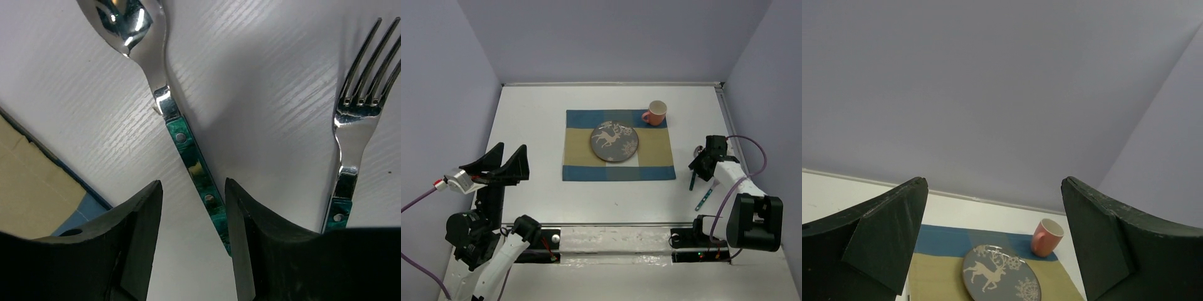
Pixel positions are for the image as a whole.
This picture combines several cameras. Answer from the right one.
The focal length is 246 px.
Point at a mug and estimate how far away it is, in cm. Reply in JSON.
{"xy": [1046, 237], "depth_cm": 72.7}
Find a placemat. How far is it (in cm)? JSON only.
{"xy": [936, 263], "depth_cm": 57.9}
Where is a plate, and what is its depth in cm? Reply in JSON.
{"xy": [999, 276], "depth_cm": 61.9}
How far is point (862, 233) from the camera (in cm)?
8.3
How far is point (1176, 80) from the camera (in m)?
0.926
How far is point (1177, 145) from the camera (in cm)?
87.1
